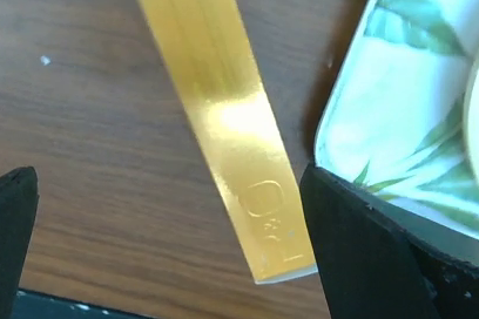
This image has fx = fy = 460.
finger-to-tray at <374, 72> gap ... 17.0 centimeters
